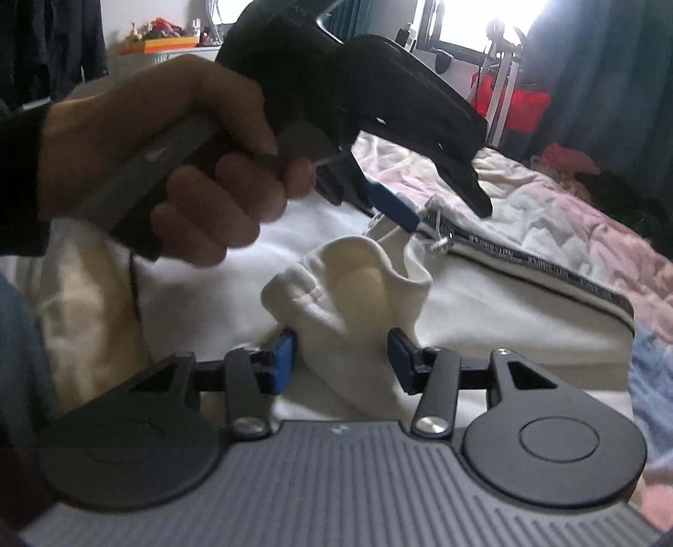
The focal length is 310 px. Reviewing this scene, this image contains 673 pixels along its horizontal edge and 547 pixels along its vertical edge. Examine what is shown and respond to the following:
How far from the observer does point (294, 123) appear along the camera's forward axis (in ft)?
0.448

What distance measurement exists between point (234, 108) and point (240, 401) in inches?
4.23

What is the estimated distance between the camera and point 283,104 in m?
0.129

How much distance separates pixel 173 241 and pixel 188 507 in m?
0.104

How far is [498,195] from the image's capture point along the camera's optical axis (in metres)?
0.465

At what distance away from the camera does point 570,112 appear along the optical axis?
1.047 m

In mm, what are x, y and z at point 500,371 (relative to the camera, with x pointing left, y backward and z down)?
(-43, -75, 29)

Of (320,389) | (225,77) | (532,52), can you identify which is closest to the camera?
(225,77)

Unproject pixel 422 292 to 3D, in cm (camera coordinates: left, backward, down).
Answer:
(-3.5, -13.8, 1.1)

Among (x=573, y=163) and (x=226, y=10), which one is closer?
(x=573, y=163)

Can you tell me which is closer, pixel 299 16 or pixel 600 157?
pixel 299 16

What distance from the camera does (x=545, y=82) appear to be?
1.049 m

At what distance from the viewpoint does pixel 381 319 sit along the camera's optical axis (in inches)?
5.40

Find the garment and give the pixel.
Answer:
(349, 286)

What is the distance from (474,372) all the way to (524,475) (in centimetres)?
4.9

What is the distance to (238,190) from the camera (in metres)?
0.124

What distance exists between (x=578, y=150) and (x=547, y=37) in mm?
572

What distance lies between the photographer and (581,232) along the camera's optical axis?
416 mm
